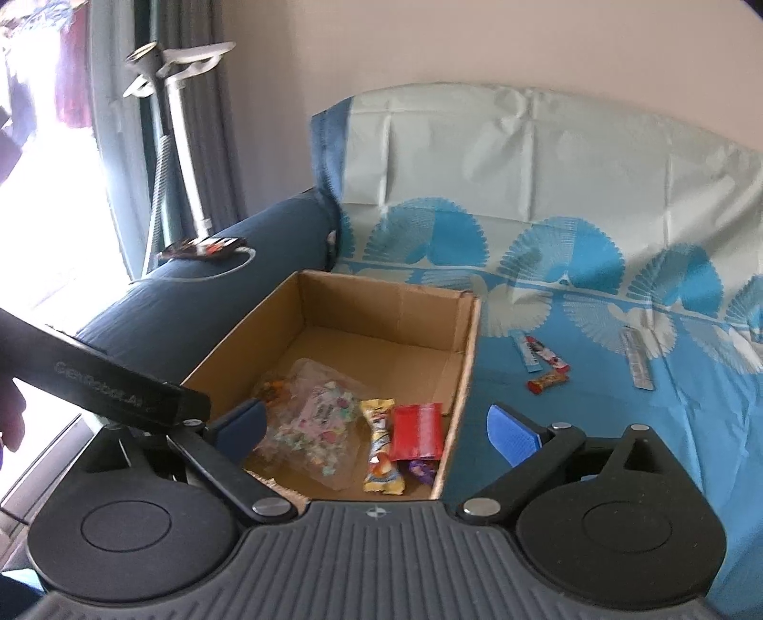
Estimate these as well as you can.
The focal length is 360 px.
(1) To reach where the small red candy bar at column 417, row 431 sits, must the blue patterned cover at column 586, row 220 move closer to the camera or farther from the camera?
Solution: closer
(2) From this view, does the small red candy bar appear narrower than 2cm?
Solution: no
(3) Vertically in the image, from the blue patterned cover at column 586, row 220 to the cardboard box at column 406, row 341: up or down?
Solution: down
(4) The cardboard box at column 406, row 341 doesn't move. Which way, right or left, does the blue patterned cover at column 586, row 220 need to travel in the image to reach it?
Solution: left
